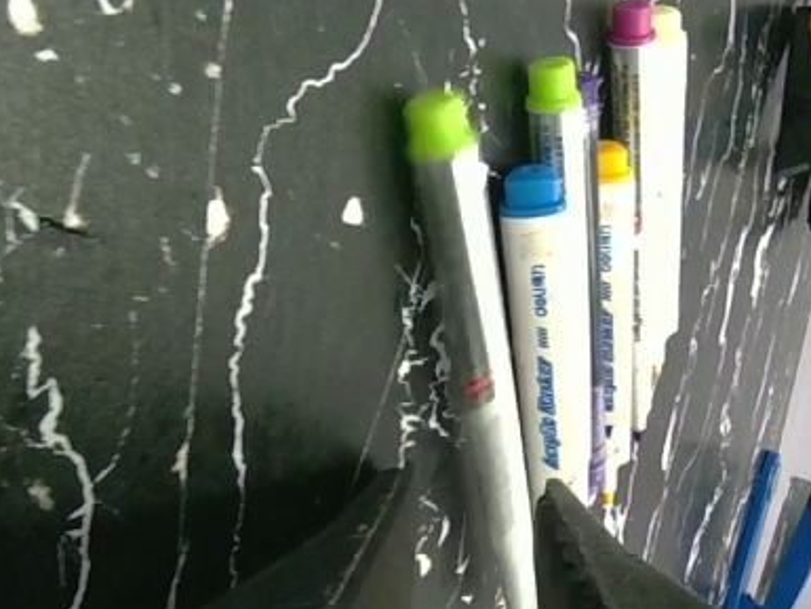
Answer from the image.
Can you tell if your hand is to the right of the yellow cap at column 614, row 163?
no

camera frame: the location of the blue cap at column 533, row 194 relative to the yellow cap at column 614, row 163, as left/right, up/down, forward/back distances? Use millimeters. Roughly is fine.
left 20 mm; down 14 mm; back 27 mm

